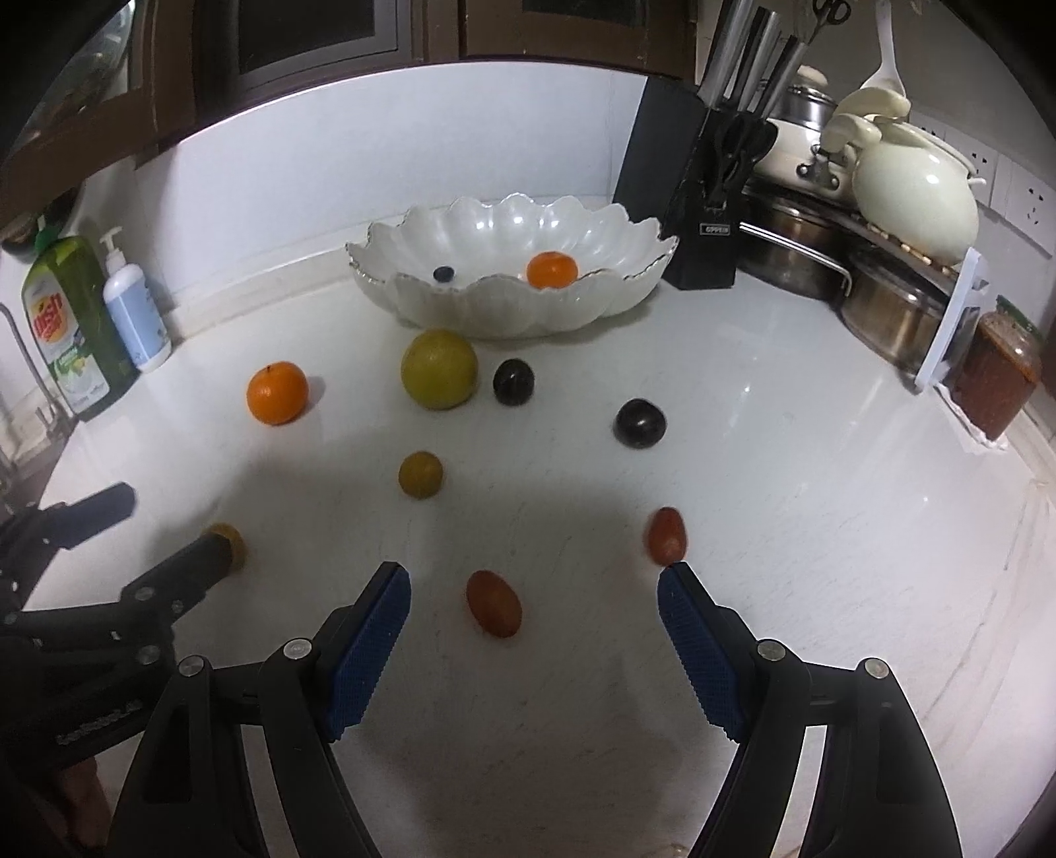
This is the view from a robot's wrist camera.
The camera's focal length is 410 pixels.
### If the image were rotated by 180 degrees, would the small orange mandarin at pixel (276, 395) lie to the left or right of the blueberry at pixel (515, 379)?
right

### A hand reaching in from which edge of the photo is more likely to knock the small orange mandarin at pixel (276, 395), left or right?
left

